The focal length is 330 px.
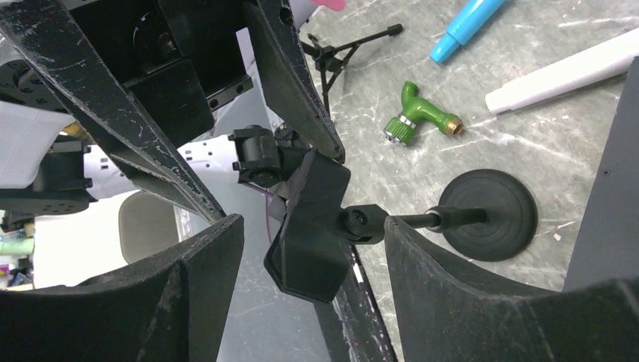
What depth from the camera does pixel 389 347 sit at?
1.542 ft

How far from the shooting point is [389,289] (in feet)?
1.560

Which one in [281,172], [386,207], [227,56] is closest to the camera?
[227,56]

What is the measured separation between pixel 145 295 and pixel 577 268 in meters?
0.342

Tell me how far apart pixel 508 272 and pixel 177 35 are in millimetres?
398

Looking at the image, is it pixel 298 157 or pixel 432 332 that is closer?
pixel 432 332

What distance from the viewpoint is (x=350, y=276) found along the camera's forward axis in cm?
52.5

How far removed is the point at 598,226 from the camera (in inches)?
10.94

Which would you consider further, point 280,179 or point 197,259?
point 280,179

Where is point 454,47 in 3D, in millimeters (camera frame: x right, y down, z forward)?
(164, -169, 414)

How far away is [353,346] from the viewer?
1.672ft

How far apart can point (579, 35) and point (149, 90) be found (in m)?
0.414

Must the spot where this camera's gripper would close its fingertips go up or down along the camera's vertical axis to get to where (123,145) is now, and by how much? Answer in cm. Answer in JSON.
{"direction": "up", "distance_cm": 3.5}

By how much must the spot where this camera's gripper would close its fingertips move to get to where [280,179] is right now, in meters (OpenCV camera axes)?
(-0.066, -0.018, 0.378)

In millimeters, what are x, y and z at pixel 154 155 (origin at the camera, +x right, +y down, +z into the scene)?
(-73, -10, 139)

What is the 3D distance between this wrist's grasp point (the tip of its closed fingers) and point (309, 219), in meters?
0.022

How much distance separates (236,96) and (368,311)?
402mm

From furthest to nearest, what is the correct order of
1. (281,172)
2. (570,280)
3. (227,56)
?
1. (281,172)
2. (570,280)
3. (227,56)

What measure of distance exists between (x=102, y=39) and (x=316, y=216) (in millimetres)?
128

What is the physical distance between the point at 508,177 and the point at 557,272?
11.1cm

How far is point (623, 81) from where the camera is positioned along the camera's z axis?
31.7 cm

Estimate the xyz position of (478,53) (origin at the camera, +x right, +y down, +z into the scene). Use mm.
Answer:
(193, -159, 411)

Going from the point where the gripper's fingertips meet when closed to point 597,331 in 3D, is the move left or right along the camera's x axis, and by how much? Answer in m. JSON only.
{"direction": "right", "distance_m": 0.036}

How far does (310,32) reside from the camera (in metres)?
0.628

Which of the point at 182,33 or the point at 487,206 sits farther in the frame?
the point at 487,206

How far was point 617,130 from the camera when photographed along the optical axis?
10.82 inches

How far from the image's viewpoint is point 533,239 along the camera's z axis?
36.0 centimetres
